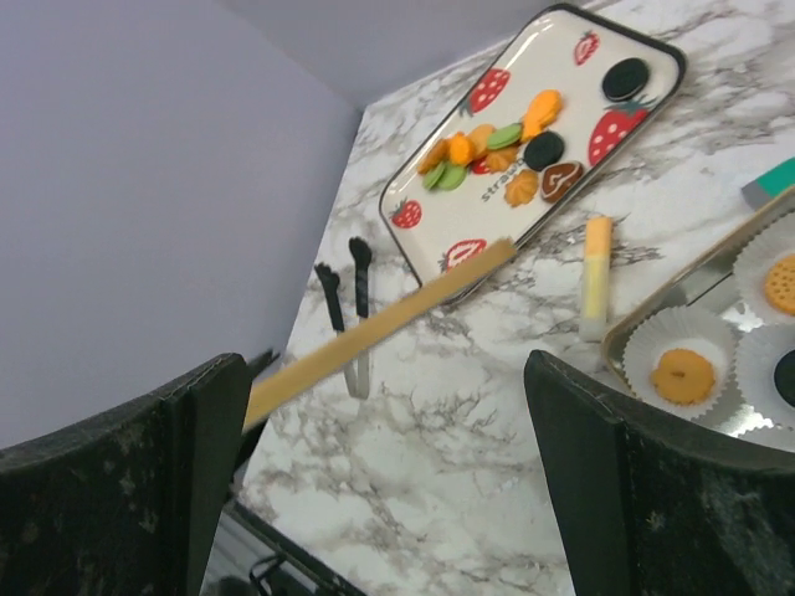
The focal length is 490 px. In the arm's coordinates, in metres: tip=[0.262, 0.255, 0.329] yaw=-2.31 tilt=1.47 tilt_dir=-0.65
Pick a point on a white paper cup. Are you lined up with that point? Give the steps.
White paper cup: pixel (772, 245)
Going straight down, the gripper lands at: (693, 499)
Gap right in the picture ~ 0.108 m
Gap up in the picture ~ 0.153 m
Picture right, in the arm's axes = (cos(yaw), sin(yaw)) = (cos(-2.31), sin(-2.31)) = (-0.674, -0.739)
Picture up, in the arm's axes = (-sin(yaw), cos(yaw)) = (0.739, -0.674)
Move = gap right * picture right + gap up * picture up = 0.108 * (-0.674, -0.739) + 0.153 * (0.739, -0.674) = (0.040, -0.183) m
New position = tip + move = (0.262, 0.255) + (0.040, -0.183) = (0.302, 0.072) m
Distance to move = sqrt(0.040**2 + (-0.183)**2) = 0.187 m
Lined up (within 0.02 m)? 0.187 >= 0.02, so no
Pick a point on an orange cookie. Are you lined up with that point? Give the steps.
Orange cookie: pixel (683, 378)
Going straight down, the gripper lands at: (693, 499)
Gap right in the picture ~ 0.024 m, ignoring height (the point only appears left of the landing spot because of the viewpoint)
Gap up in the picture ~ 0.080 m
Picture right, in the arm's axes = (cos(yaw), sin(yaw)) = (cos(-2.31), sin(-2.31)) = (-0.674, -0.739)
Picture up, in the arm's axes = (-sin(yaw), cos(yaw)) = (0.739, -0.674)
Move = gap right * picture right + gap up * picture up = 0.024 * (-0.674, -0.739) + 0.080 * (0.739, -0.674) = (0.043, -0.072) m
New position = tip + move = (0.262, 0.255) + (0.043, -0.072) = (0.305, 0.183) m
Distance to move = sqrt(0.043**2 + (-0.072)**2) = 0.084 m
Lined up (within 0.02 m)? 0.084 >= 0.02, so no
